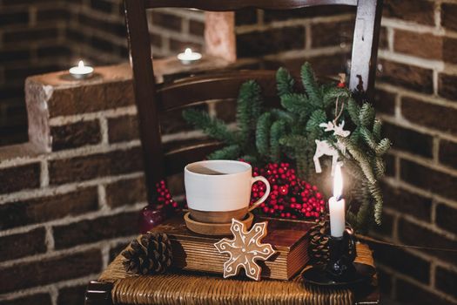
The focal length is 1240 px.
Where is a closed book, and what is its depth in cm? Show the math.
Location: (213, 261)
Opposite edges: (152, 230), (307, 247)
Span in pixels = √((307 - 152)² + (247 - 230)²) = 156 px
Physical span ≈ 23.2 cm
Distance from the camera = focal length × physical span / span in pixels = 1240 × 23.2 / 156 = 184.4 cm
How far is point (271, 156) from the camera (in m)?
2.08
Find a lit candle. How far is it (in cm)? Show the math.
Location: (337, 206)
Opposite edges: (336, 236), (338, 166)
Span in pixels = √((338 - 336)² + (236 - 166)²) = 70 px
Physical span ≈ 10.0 cm
Distance from the camera = focal length × physical span / span in pixels = 1240 × 10.0 / 70 = 177.1 cm
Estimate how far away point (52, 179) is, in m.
2.31
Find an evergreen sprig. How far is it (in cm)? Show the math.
Location: (305, 132)
Opposite edges: (186, 110), (383, 166)
Span in pixels = √((383 - 186)² + (166 - 110)²) = 205 px
Physical span ≈ 33.7 cm
Distance from the camera = focal length × physical span / span in pixels = 1240 × 33.7 / 205 = 203.8 cm
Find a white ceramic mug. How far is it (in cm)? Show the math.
Location: (220, 190)
Opposite edges: (185, 191), (269, 188)
Span in pixels = √((269 - 185)² + (191 - 188)²) = 84 px
Physical span ≈ 12.5 cm
Distance from the camera = focal length × physical span / span in pixels = 1240 × 12.5 / 84 = 184.5 cm
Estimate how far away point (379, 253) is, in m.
2.59
